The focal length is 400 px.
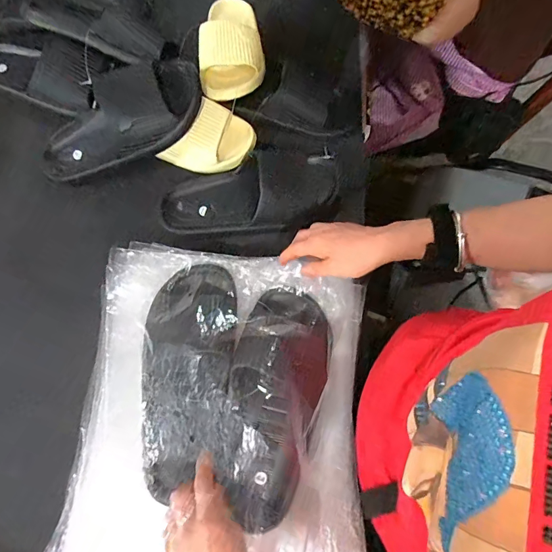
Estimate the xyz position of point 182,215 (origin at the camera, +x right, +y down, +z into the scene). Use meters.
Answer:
(-0.137, -0.089, 0.589)

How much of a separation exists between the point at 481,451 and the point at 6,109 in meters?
0.781

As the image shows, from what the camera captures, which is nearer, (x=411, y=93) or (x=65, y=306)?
(x=65, y=306)

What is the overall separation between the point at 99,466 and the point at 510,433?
17.33 inches

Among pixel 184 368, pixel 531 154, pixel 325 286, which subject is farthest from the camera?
pixel 531 154

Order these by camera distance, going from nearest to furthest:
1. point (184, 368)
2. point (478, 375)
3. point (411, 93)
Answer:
point (478, 375)
point (184, 368)
point (411, 93)

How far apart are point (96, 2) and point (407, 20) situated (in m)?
0.533

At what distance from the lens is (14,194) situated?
0.613 metres

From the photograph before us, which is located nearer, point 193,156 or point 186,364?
point 186,364

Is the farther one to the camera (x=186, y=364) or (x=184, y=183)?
(x=184, y=183)

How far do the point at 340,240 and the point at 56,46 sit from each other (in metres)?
0.573

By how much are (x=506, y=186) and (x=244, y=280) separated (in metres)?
0.832

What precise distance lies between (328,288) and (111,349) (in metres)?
0.285

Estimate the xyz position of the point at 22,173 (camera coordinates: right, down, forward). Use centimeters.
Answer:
(-39.1, -15.8, 61.8)

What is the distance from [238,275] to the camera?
53.2cm

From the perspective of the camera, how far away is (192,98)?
58.3 centimetres

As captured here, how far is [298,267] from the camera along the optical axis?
525mm

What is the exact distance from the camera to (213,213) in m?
0.586

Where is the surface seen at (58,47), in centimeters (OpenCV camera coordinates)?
(-34.9, -36.7, 64.4)

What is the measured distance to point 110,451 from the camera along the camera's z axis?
465 mm

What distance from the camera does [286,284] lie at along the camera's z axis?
52.9 cm

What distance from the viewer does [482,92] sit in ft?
2.926

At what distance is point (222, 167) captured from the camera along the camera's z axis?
62.3 centimetres
